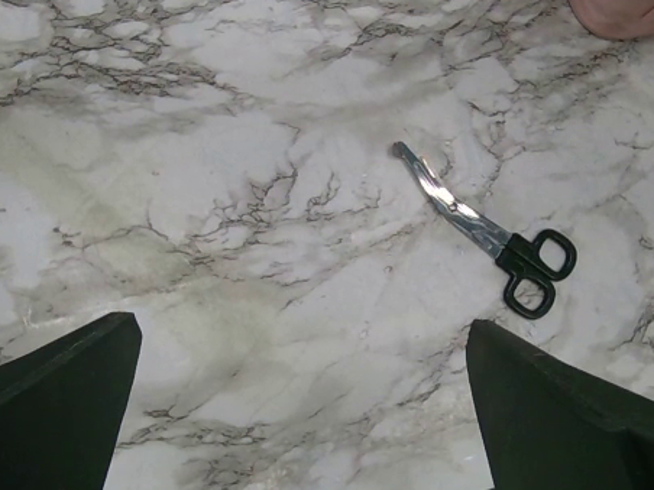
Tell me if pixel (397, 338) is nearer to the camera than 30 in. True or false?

True.

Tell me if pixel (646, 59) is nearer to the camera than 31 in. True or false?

True.

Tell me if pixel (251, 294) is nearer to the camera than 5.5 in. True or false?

False.

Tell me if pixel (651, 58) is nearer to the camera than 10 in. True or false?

False.

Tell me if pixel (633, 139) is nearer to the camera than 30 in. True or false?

True.

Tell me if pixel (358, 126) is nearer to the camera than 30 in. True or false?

True.

